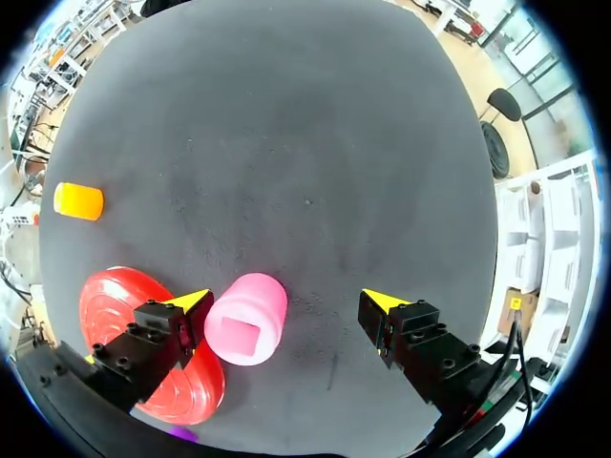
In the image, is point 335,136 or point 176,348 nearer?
point 176,348

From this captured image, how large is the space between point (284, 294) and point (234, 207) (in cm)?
6.6

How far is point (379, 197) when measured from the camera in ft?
0.428

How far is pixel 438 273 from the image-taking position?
4.91 inches

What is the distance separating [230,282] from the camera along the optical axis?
4.99 inches

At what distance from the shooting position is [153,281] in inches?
4.90

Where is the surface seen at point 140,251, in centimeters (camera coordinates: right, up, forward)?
(-12.4, -2.3, 12.8)

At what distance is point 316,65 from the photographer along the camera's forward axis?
0.462ft

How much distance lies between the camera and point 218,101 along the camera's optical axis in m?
0.138

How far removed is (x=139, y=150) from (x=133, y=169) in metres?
0.019

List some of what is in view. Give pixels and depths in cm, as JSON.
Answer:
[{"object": "pink cylinder", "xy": [246, 320], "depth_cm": 7.4}]

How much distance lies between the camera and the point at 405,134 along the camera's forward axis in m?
0.135

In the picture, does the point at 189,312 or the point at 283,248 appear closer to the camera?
the point at 189,312

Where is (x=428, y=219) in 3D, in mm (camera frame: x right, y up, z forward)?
(101, 2, 129)

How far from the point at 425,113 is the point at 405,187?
0.086 meters

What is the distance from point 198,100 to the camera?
0.138 metres

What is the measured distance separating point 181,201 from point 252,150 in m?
0.064

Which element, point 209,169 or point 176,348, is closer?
point 176,348
